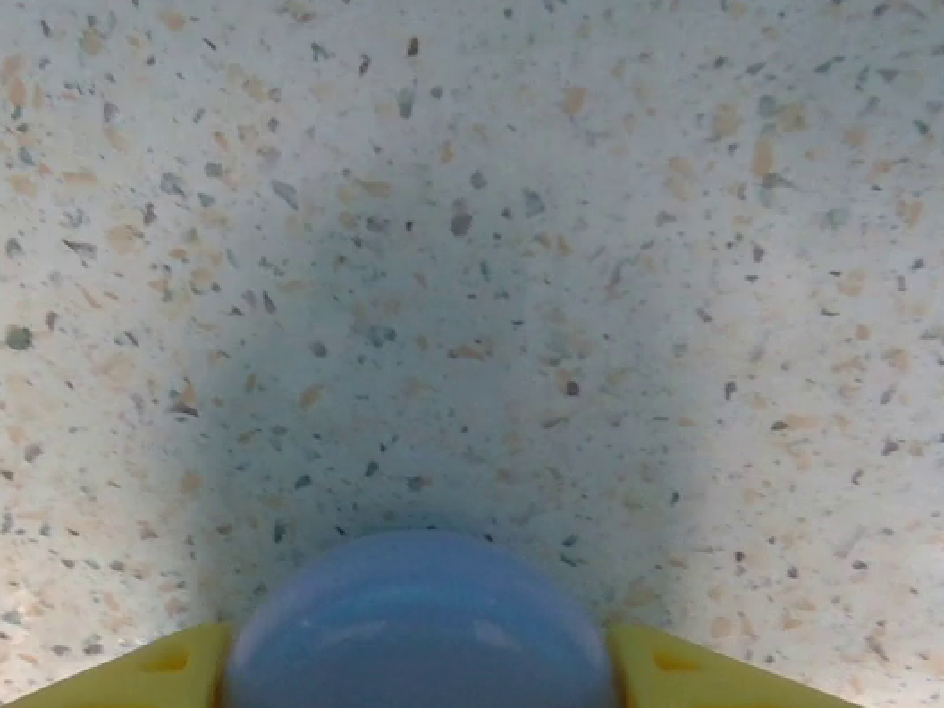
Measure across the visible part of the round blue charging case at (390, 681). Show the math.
True size ≈ 4.4 cm
Endpoints: (224, 681), (614, 681)
Size in pixels = 614 − 224 = 390 px
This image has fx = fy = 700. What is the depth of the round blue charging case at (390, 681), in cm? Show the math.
Distance = focal length × true size / size in pixels = 700 × 4.4 / 390 = 7.9 cm
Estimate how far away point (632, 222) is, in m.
0.093
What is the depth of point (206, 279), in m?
0.094
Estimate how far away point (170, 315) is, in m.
0.095
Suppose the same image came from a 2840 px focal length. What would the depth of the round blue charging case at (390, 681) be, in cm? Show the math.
Distance = focal length × true size / size in pixels = 2840 × 4.4 / 390 = 32.0 cm
